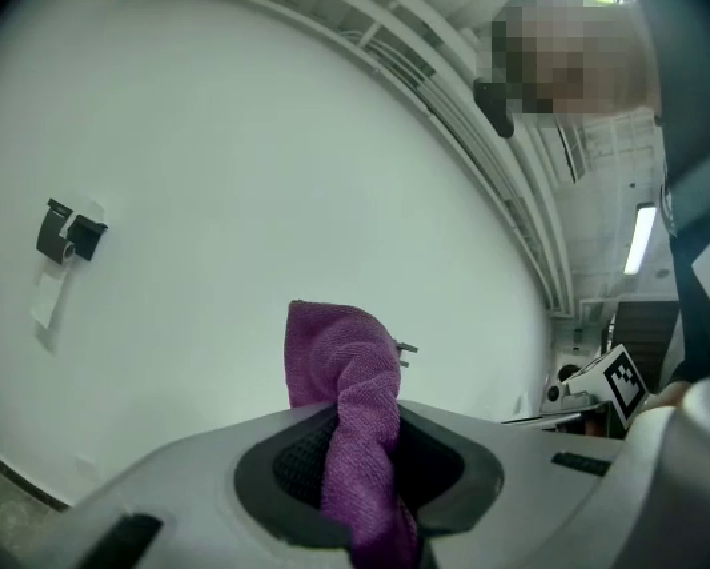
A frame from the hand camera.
Operator: how much deeper in the frame is the spot at pixel [496, 221] than the spot at pixel [264, 347]
Use inches. Tell me briefly.
Robot: Just about 39.9 inches.
Operator: How much more distant from the viewpoint is the spot at pixel [458, 248] than the spot at pixel [289, 221] in inches? Tell me briefly.
Robot: Roughly 20.3 inches farther from the camera.
Operator: In terms of distance to the camera, which is greater: the spot at pixel [273, 435] or the spot at pixel [482, 395]? Tell me briefly.
Robot: The spot at pixel [482, 395] is further.
Operator: Compute the depth of the spot at pixel [336, 191] in camera coordinates. Use inches. Tell me briefly.
Robot: The depth is 29.1 inches.
